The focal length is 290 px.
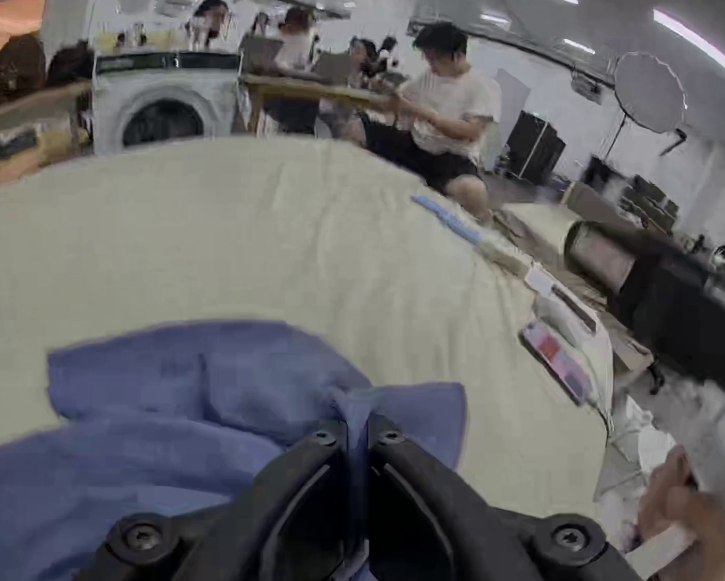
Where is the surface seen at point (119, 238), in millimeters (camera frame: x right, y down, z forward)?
(-338, -73, 314)

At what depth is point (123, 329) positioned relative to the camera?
0.23m

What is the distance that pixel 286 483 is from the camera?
6.5cm

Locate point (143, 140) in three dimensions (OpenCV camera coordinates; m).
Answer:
(-0.850, -0.587, 0.840)

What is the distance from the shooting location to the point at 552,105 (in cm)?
430.9

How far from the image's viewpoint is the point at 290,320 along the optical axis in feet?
1.03

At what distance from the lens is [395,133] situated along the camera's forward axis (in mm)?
1336

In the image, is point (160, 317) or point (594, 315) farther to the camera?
point (594, 315)

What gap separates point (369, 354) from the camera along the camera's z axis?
0.31 meters

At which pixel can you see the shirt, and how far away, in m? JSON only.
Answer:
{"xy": [155, 434], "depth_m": 0.156}

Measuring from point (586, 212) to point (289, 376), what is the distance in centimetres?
338.6

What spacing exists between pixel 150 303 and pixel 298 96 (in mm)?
1227

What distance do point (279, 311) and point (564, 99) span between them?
22.229 ft

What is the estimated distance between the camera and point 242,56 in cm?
85.3

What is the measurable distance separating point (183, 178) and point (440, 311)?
53.1cm

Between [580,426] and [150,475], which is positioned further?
[580,426]

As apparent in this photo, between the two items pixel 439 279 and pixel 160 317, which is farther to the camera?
pixel 439 279

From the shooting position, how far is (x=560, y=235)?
151.8 centimetres
